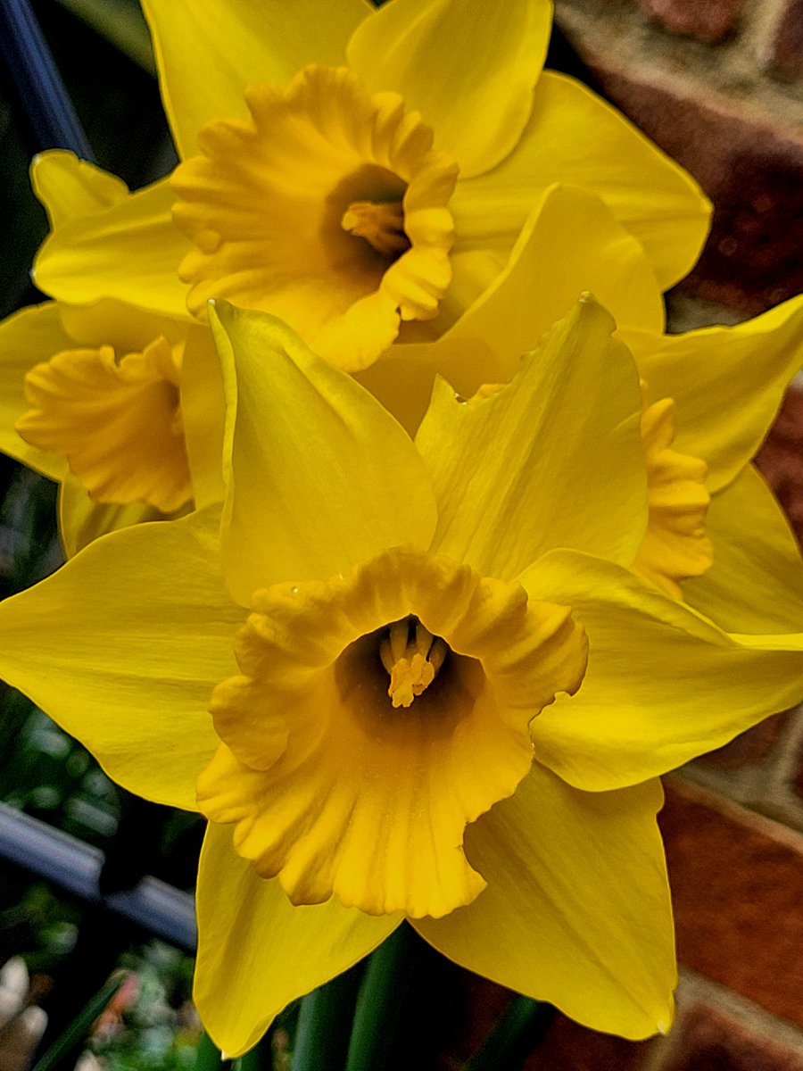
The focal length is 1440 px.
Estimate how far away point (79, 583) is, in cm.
16.8
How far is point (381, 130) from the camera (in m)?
0.191
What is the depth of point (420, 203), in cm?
19.0
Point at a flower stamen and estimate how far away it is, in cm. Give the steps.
Position in the image: (410, 660)
Endpoints: (405, 706), (416, 621)
Size in the image = √((416 - 405)² + (706 - 621)²) = 86 px
Real size ≈ 1.1 cm
Depth = focal length × real size / size in the image = 1440 × 1.1 / 86 = 18.4 cm
